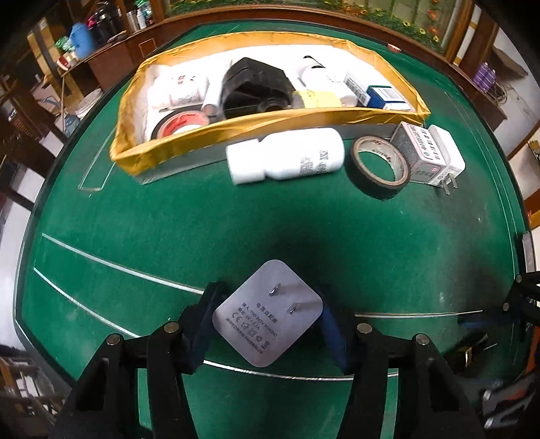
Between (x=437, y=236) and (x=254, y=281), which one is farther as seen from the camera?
(x=437, y=236)

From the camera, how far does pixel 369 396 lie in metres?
0.04

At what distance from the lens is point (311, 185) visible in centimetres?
15.0

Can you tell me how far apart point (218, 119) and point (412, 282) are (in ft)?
0.67

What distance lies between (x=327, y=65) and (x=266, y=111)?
6.22 inches

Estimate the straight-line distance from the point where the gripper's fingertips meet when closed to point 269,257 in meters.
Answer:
0.02

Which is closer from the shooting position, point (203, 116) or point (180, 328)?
point (180, 328)

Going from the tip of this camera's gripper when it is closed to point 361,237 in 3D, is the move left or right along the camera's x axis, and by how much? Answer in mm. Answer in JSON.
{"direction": "right", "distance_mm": 68}

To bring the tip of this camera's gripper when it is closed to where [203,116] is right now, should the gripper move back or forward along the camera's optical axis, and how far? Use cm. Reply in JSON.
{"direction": "forward", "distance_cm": 2.2}

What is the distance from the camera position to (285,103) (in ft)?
0.47

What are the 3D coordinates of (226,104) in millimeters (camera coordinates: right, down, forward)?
(-31, -97, 134)

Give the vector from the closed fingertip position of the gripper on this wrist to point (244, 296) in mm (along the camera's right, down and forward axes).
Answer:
(-11, -4, -35)

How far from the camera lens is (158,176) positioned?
14.8 cm

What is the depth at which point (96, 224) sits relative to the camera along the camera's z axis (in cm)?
14.0

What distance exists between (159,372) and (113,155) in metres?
0.14

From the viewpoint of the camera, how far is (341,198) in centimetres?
14.7

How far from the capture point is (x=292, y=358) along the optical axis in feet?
0.36

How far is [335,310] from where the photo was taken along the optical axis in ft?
0.28

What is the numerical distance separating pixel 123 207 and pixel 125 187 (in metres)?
0.02

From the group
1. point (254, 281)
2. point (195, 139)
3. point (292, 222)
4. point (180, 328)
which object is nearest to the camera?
point (180, 328)

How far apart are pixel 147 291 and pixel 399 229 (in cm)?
19.3

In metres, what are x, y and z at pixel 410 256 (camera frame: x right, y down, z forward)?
(0.111, 0.018, 0.131)

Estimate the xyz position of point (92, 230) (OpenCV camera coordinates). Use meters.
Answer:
(-0.159, -0.002, 0.138)

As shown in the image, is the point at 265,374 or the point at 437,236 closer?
the point at 265,374

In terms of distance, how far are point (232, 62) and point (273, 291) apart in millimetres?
274

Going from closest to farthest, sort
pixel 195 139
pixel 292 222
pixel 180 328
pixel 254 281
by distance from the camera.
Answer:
pixel 180 328
pixel 254 281
pixel 195 139
pixel 292 222

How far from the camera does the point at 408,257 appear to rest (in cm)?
13.1
